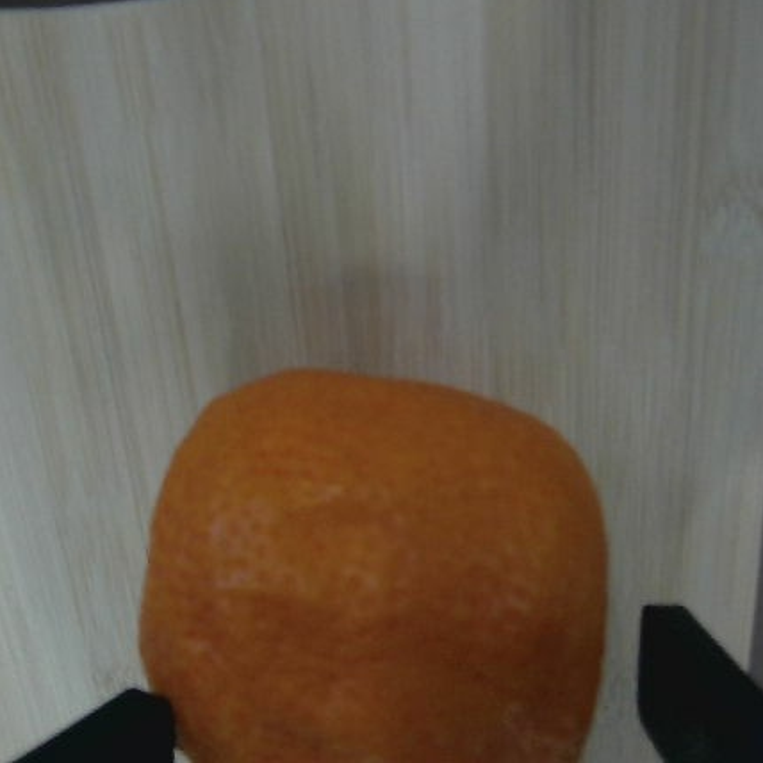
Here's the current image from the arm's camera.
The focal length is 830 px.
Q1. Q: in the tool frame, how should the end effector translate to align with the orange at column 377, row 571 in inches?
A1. Left by 0 inches; up by 1 inch.

